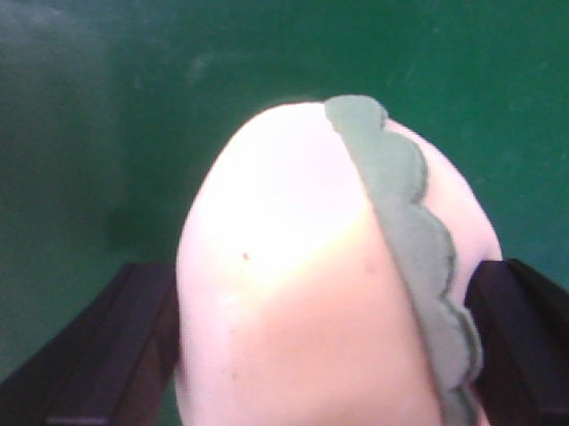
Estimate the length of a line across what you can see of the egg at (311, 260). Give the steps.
True span ≈ 6.0 cm
Edges: (178, 260), (479, 260)
Span in the image = 479 - 178 = 301 px
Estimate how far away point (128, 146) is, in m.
0.167
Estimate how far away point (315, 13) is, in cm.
16.8
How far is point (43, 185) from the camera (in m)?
0.164
